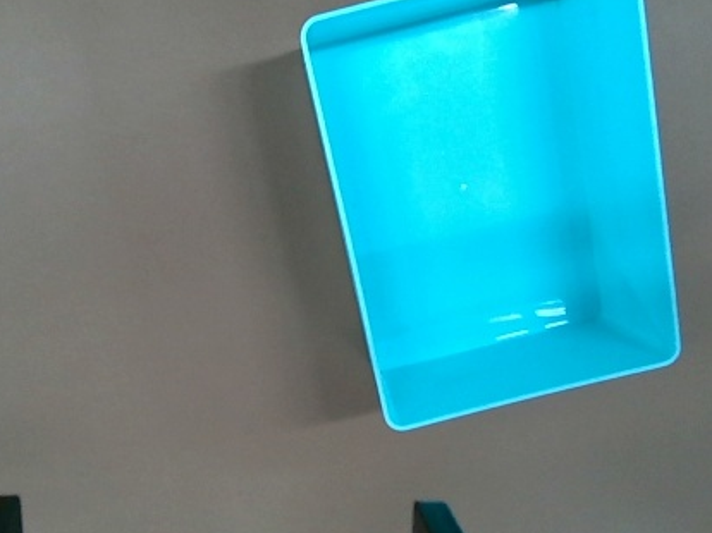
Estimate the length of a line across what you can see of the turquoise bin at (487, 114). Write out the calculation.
True size ~ 25.2 cm
Edges: (340, 223), (659, 152)
Apparent size = sqrt((659 - 340)**2 + (223 - 152)**2) = 327 px
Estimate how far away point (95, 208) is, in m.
0.584
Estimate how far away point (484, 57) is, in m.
0.566
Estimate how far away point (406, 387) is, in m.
0.580
